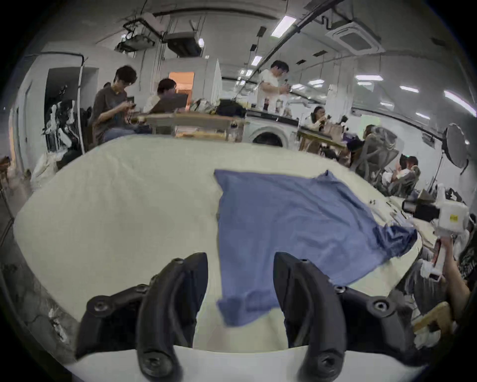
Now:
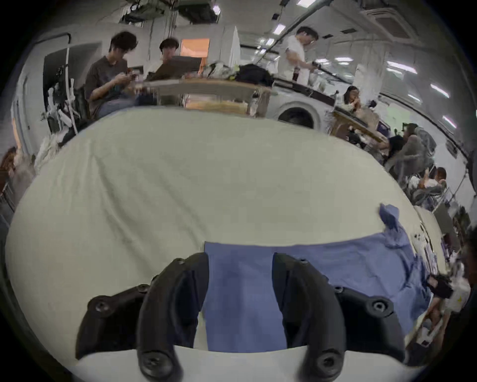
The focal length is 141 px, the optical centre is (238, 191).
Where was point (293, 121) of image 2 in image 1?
[265, 143]
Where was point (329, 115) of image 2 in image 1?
[294, 135]
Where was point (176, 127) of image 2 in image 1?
[176, 147]
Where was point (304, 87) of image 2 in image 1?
[271, 114]
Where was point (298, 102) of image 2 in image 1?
[268, 127]
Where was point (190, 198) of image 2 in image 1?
[191, 175]
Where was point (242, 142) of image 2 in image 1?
[220, 155]
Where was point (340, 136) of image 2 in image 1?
[311, 151]
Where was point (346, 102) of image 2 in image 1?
[313, 121]
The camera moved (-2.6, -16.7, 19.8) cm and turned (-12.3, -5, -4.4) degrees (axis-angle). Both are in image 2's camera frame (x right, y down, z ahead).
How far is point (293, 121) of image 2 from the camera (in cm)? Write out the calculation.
Same point in image 1: (265, 143)
Lens distortion: too large to triangulate
Depth: about 107.2 cm
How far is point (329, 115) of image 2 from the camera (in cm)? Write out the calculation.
Same point in image 1: (294, 135)
Lens distortion: too large to triangulate
Depth: about 96.0 cm
